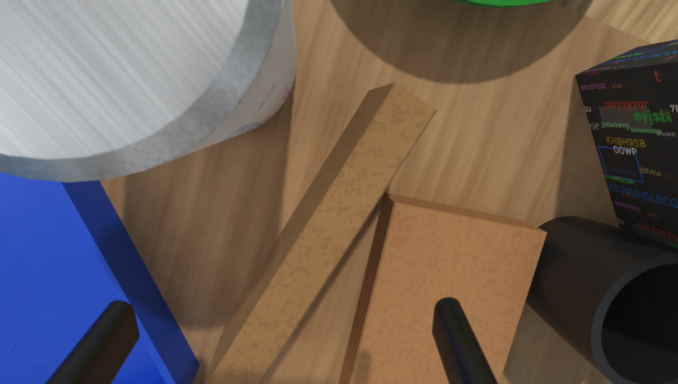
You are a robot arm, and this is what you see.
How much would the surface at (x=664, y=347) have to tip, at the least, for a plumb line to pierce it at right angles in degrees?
90 degrees
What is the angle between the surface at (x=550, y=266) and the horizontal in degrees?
89 degrees
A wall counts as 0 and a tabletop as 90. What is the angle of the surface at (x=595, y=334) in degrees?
88 degrees
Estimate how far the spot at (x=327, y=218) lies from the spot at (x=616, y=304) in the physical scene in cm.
16 cm
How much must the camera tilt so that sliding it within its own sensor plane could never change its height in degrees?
12 degrees
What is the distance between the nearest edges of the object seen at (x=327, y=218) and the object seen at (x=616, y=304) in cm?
9 cm
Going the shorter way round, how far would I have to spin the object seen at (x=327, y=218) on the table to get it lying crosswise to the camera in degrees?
58 degrees
